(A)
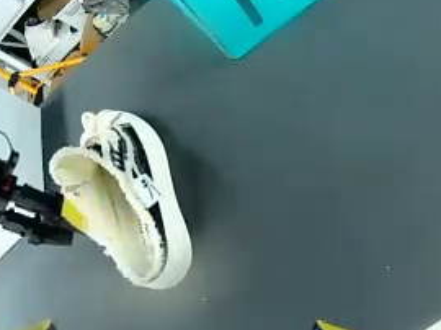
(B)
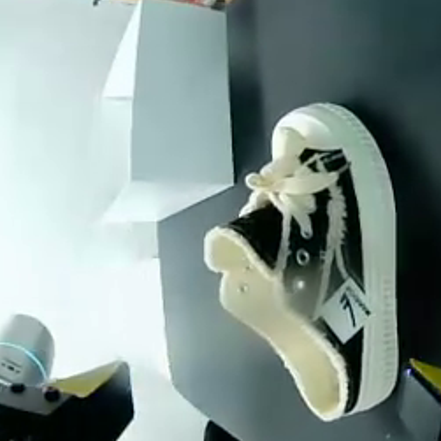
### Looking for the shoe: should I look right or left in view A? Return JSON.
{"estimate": "left"}

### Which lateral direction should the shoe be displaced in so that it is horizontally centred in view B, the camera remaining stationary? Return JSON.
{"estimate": "left"}

